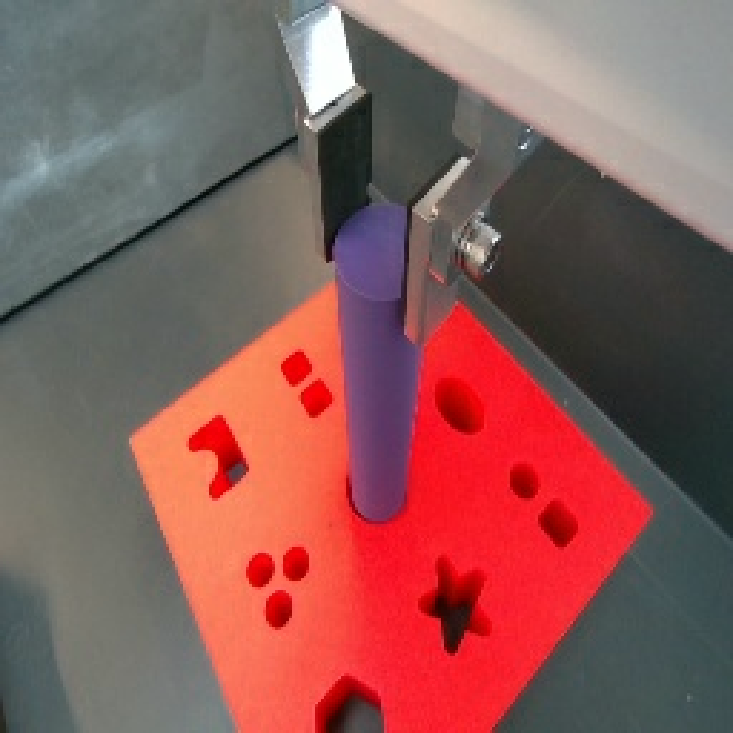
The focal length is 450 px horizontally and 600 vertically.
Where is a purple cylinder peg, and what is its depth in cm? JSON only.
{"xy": [379, 362], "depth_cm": 15.7}
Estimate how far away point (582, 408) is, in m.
0.34
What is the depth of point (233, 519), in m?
0.26
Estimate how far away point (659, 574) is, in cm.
28.2
